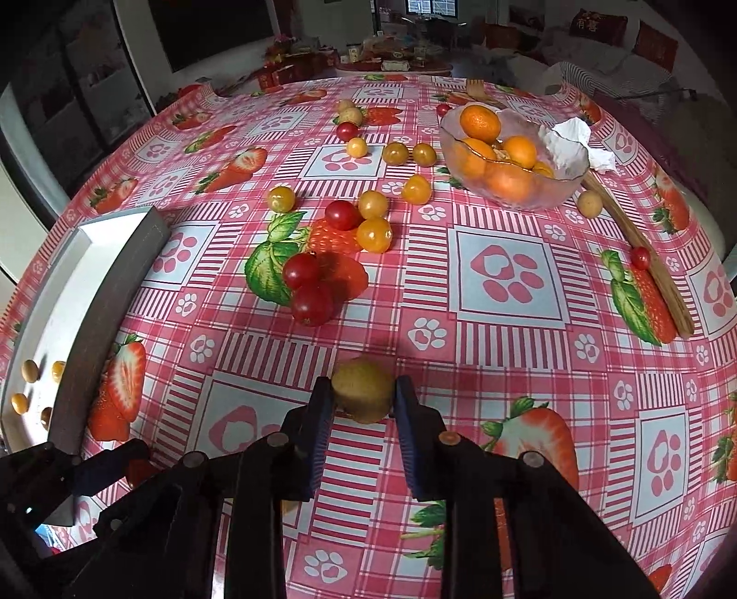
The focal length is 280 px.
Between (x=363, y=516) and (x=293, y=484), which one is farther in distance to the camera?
(x=363, y=516)

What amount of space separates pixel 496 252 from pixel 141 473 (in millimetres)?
255

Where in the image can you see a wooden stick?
(659,272)

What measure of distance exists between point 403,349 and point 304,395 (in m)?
0.054

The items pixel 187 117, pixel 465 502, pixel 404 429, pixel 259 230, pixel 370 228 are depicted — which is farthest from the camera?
pixel 187 117

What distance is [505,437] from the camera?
0.364ft

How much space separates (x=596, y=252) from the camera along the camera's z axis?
0.520 feet

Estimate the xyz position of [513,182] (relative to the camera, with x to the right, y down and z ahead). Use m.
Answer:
(0.097, -0.084, 0.148)

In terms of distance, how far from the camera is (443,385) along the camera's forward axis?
12.8 cm

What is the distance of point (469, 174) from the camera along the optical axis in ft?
0.552

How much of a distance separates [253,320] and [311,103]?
1.262 ft

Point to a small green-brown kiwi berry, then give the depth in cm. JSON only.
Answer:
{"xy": [363, 390], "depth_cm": 10.8}

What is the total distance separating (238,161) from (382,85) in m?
0.309

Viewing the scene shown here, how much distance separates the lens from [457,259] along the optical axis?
165mm

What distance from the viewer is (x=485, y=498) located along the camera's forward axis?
0.173 ft

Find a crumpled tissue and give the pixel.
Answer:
(578, 143)

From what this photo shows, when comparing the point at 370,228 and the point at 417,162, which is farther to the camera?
the point at 417,162

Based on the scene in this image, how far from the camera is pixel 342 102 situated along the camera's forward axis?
11.16 inches

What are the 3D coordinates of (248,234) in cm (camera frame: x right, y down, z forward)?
(-8.5, -6.0, 19.6)

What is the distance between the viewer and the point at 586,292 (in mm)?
142
